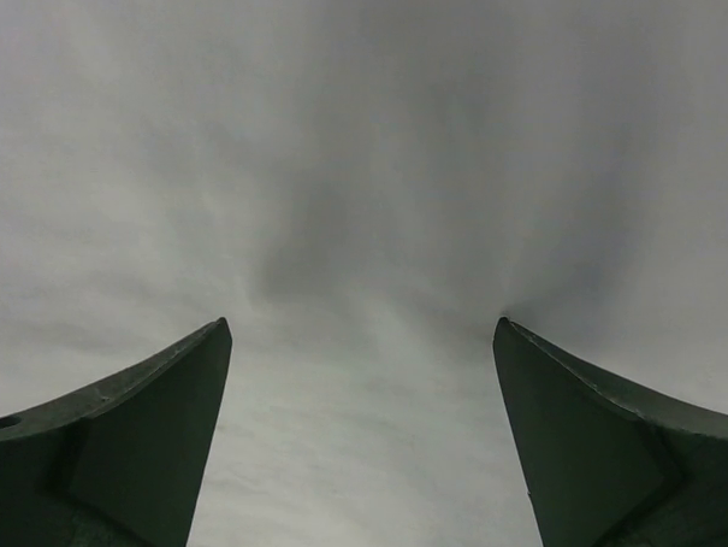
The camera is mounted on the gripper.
Input: i need the depth for pixel <242, 434>
[mm]
Output: 208 millimetres, roughly.
Input: distance from camera to pixel <225, 170>? [mm]
Output: Its depth is about 148 millimetres.
Input: Please give distance of pixel <351, 156> from pixel <705, 394>. [mm]
Output: Close to 133 millimetres.
Input: Pixel <604, 236> is how far from the camera? [mm]
Output: Roughly 131 millimetres.
Input: I'm trying to tell which is farther from the camera, pixel <705, 394> or pixel <554, 524>.
Output: Pixel <705, 394> is further away.
Input: What's the z-distance of pixel <551, 104> from the camera? [mm]
Output: It's roughly 118 millimetres from the lens.
Input: Give me the depth of pixel <351, 156>. [mm]
Output: Roughly 136 millimetres.
Input: If you stretched a string from pixel <242, 434> straight to pixel <551, 104>, how long would it be? [mm]
Output: They're about 177 millimetres apart.
